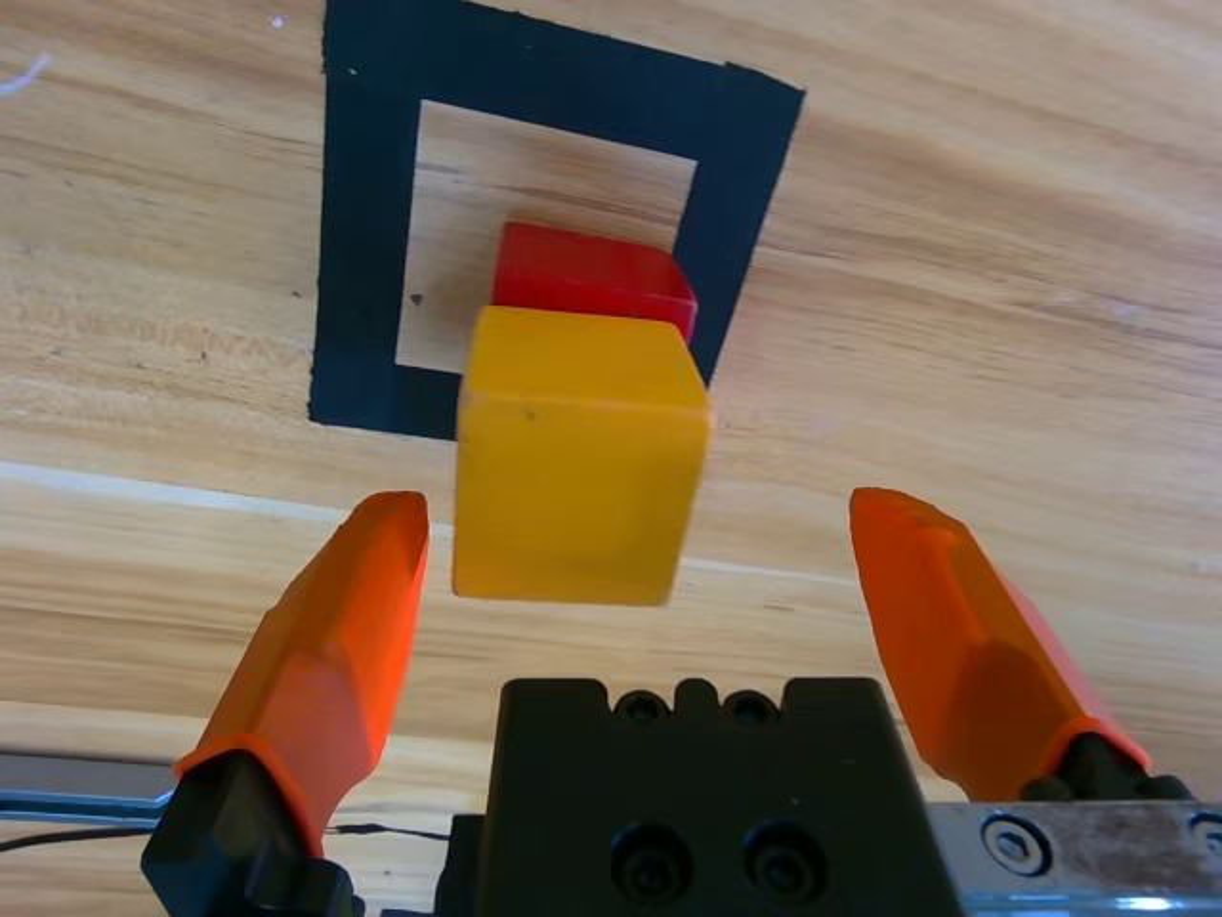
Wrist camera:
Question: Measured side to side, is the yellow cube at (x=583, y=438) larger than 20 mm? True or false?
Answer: true

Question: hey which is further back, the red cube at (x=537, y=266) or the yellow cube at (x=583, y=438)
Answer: red cube

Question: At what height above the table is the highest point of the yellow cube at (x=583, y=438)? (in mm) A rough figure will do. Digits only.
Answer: 82

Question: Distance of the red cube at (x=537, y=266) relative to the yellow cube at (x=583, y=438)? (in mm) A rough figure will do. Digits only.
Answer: 51

